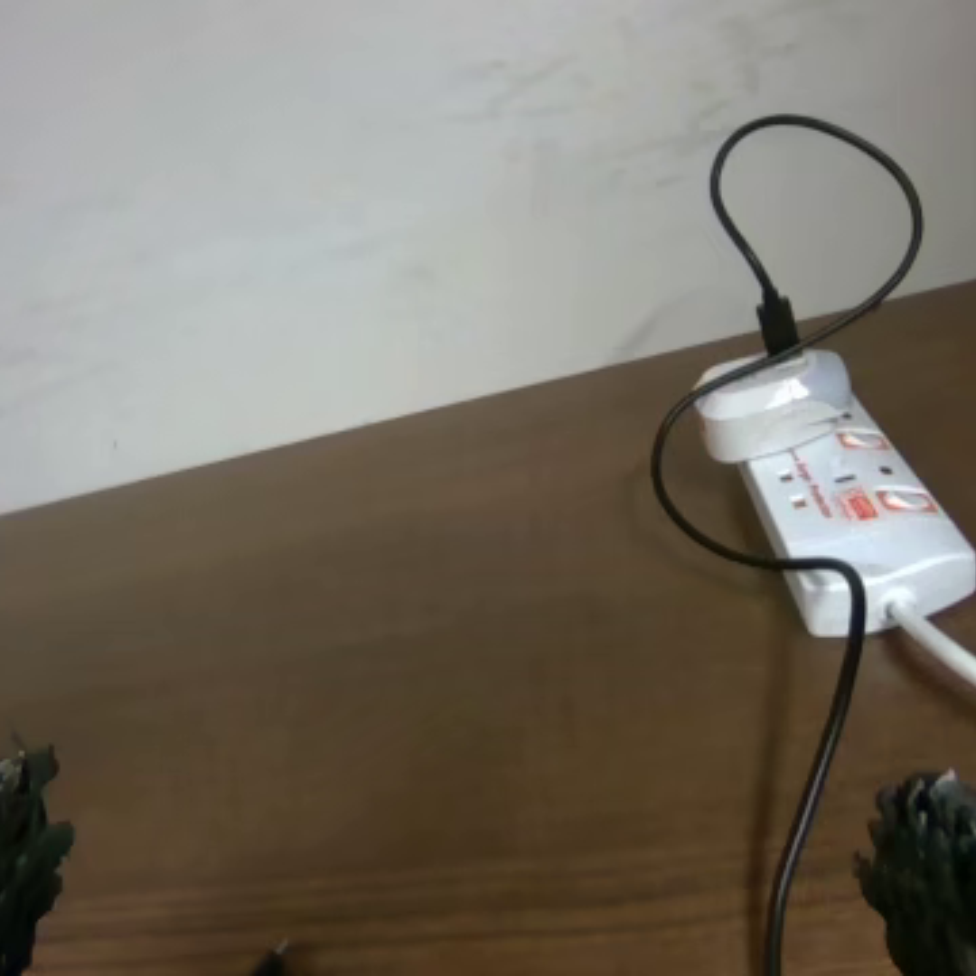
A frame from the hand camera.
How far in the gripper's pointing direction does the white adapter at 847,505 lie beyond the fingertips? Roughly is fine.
26 cm
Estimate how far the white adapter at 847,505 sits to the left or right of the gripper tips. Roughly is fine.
15 cm to the right
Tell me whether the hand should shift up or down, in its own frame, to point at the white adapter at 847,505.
down
